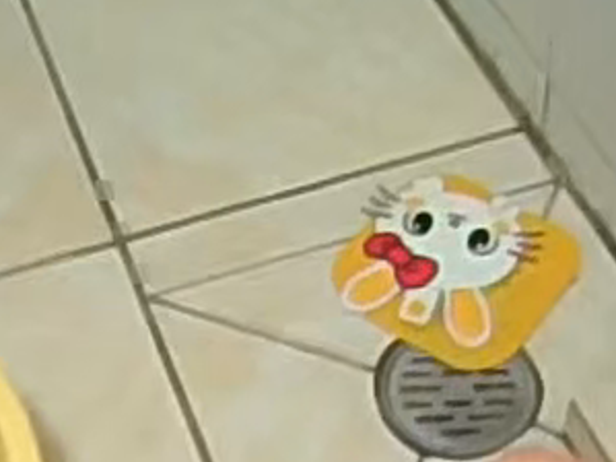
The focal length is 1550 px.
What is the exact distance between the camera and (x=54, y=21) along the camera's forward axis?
49.05 inches

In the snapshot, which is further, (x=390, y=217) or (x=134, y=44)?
(x=134, y=44)

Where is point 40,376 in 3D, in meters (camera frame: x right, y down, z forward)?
(-0.165, 0.089, 0.965)

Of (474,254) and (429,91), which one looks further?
(429,91)

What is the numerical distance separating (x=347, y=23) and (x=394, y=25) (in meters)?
0.04

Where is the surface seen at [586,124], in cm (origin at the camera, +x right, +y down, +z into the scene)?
(18.9, -7.2, 104.4)

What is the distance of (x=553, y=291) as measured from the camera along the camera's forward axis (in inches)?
40.97

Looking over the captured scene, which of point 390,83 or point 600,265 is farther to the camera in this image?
point 390,83

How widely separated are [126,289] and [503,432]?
25.9 centimetres

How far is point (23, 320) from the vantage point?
38.66 inches

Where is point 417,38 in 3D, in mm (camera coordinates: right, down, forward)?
(85, -150, 1204)

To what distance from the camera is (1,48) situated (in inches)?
48.12

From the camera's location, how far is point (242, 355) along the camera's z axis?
40.33 inches

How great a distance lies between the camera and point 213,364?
40.27 inches

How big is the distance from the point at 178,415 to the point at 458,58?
38.3 centimetres

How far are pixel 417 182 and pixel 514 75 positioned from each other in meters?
0.11

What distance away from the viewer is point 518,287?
3.435 feet

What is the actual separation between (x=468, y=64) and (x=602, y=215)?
186 millimetres

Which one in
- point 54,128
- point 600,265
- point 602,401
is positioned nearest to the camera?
point 602,401

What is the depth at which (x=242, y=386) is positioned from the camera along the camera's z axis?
1.01 metres

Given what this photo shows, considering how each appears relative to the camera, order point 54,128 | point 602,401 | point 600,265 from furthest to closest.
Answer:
point 54,128, point 600,265, point 602,401

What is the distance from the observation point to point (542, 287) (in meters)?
1.04

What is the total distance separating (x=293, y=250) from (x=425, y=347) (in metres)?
0.12
